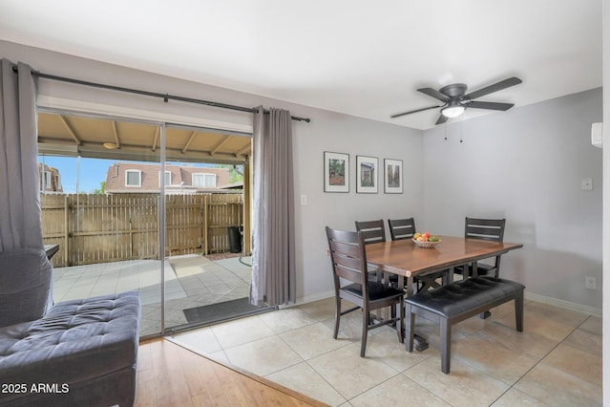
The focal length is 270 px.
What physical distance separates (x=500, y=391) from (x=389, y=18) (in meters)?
2.54

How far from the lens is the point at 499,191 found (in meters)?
3.53

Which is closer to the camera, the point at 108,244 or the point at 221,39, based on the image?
the point at 221,39

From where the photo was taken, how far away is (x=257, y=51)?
215 centimetres

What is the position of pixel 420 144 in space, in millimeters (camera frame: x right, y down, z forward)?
(1941, -986, 4471)

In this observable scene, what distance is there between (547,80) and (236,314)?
4.01 m

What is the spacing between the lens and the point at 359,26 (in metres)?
1.84

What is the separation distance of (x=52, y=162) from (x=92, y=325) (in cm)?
153

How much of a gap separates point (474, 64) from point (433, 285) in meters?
2.15

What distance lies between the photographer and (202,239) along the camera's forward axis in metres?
5.69

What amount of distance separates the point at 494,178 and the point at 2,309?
497 cm

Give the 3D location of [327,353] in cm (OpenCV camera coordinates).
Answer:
(19, 123, 219)

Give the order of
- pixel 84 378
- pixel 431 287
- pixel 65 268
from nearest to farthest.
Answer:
1. pixel 84 378
2. pixel 65 268
3. pixel 431 287

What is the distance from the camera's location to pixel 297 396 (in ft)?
5.55

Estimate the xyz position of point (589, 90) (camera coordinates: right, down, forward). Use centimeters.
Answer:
(303, -120, 283)

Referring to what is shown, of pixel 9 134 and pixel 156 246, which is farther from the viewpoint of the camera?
pixel 156 246

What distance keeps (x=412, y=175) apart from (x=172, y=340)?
3946 mm

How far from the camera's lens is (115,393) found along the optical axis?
146 centimetres

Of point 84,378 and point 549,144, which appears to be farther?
point 549,144

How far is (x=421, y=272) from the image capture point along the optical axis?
1.91m

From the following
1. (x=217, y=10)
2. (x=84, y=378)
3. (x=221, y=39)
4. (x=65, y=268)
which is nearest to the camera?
(x=84, y=378)

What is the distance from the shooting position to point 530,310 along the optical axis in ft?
9.70

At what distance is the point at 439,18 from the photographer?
5.75ft
